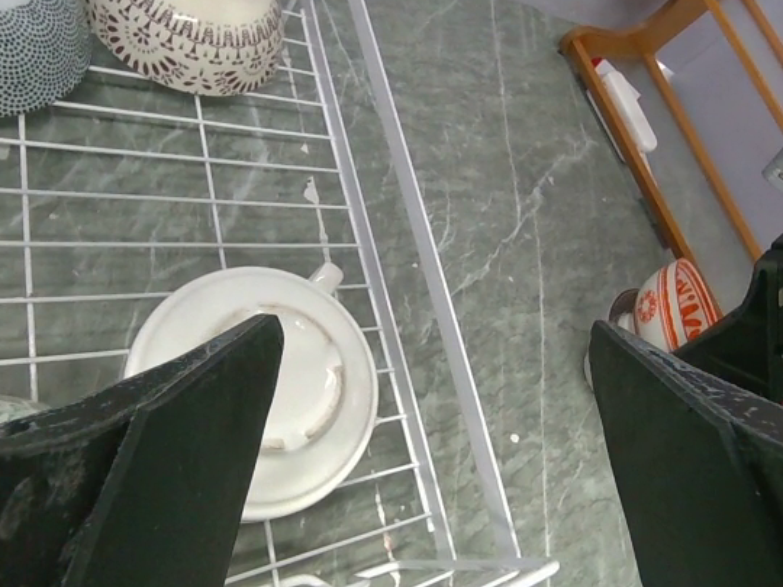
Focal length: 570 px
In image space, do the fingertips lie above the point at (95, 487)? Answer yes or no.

yes

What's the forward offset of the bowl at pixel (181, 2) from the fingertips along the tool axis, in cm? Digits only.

21.2

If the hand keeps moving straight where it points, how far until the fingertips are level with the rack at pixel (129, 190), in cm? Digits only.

16.0

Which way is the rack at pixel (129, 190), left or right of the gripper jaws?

left

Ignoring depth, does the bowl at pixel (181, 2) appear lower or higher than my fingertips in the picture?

higher

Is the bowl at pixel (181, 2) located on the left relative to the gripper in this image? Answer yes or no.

yes

